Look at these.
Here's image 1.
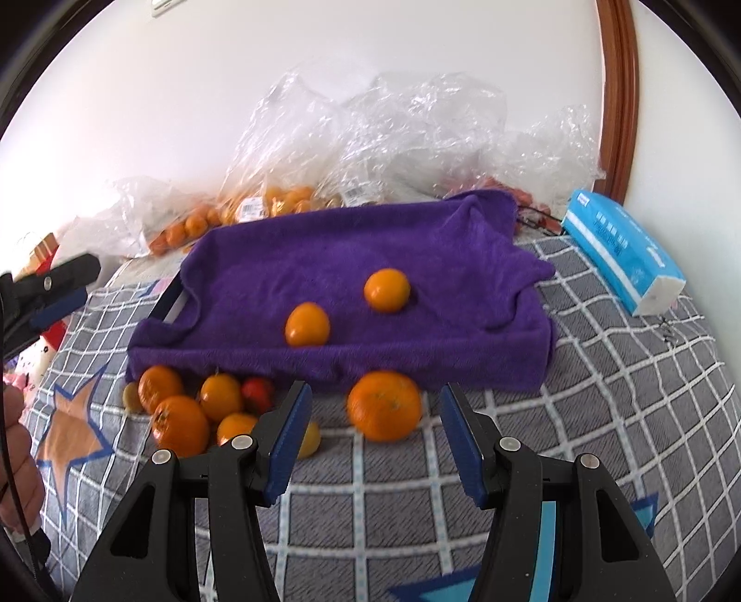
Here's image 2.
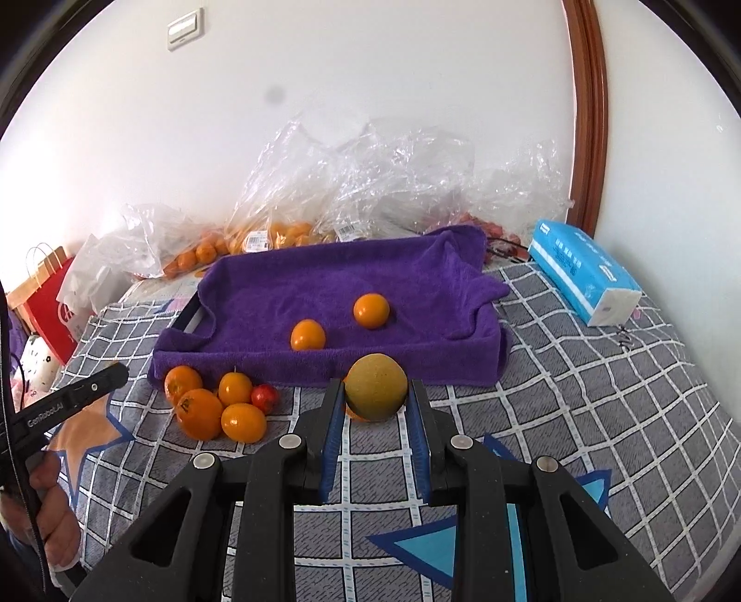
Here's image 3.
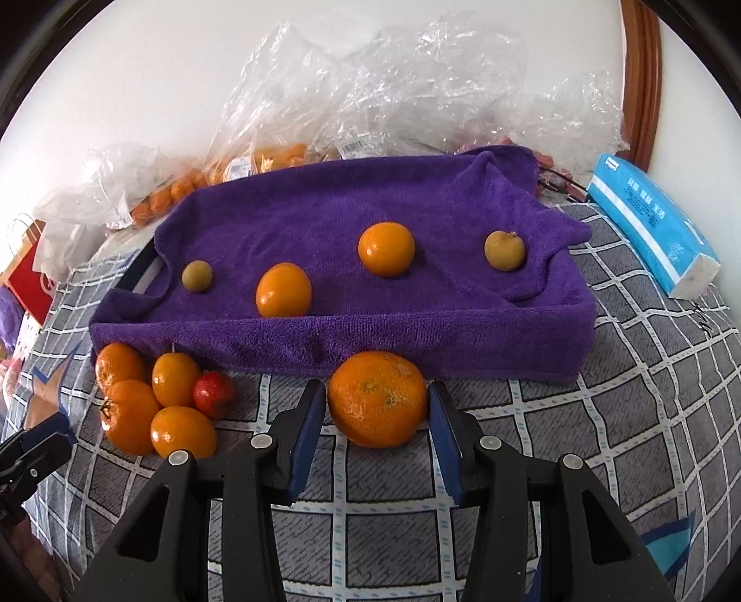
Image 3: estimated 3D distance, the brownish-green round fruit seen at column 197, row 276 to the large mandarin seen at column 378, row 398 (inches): 6
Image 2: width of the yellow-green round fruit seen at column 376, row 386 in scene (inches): 1
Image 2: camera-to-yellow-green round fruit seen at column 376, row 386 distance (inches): 4
